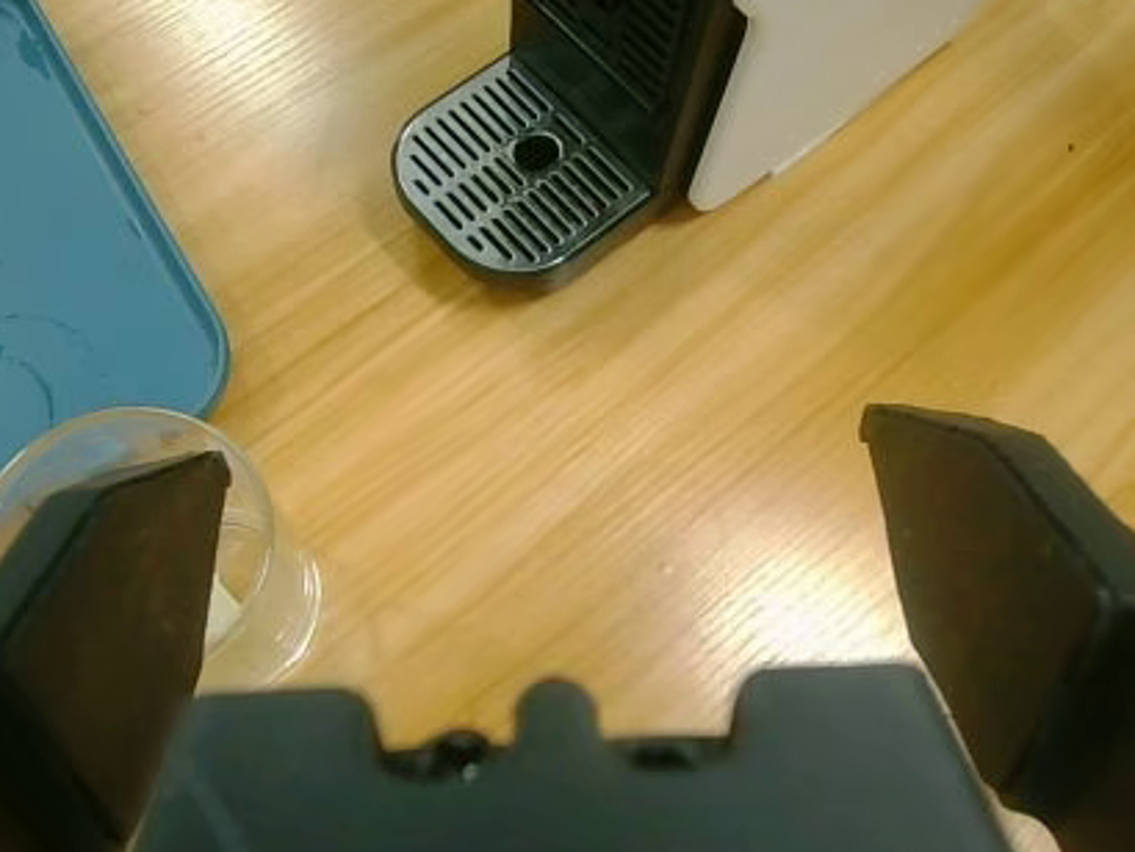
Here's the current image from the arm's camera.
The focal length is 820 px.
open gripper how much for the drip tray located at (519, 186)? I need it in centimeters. 8 centimeters.
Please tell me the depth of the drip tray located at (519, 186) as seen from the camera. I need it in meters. 0.31 meters.
